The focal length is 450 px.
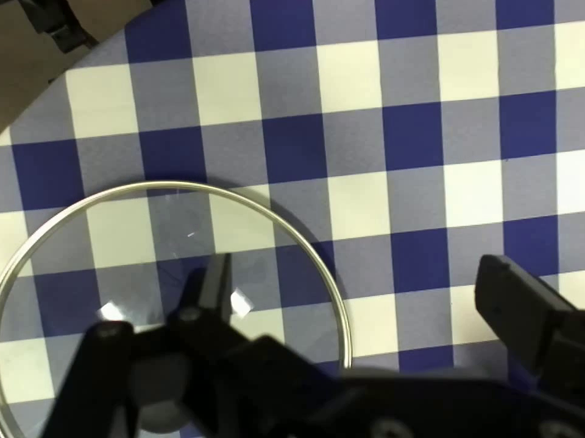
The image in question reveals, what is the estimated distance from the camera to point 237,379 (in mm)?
91

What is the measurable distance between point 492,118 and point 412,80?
0.06 meters

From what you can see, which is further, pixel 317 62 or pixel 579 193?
pixel 579 193

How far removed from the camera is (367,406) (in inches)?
3.13

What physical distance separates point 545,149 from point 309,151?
0.16 m

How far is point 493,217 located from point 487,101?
0.08 meters

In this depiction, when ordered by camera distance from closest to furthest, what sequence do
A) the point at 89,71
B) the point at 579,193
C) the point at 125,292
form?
the point at 89,71
the point at 125,292
the point at 579,193

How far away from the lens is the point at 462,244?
318 mm

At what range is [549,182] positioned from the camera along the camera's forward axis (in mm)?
319

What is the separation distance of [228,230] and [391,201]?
0.367ft

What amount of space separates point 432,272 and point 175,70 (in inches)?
8.68

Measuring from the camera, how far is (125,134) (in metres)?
0.28

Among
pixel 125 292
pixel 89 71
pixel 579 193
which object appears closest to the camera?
pixel 89 71

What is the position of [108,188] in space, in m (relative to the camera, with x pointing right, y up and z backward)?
(-0.116, 0.019, -0.276)

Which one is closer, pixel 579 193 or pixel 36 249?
pixel 36 249

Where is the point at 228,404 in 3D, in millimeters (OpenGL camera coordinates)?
(-14, -41, -97)

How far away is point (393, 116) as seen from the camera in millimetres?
300

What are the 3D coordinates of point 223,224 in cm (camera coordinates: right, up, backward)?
(-4.6, -0.3, -29.6)

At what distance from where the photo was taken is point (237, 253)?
0.984ft

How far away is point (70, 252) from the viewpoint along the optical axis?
0.945 feet

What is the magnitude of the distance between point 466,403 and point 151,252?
0.785ft

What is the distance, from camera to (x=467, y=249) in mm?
319
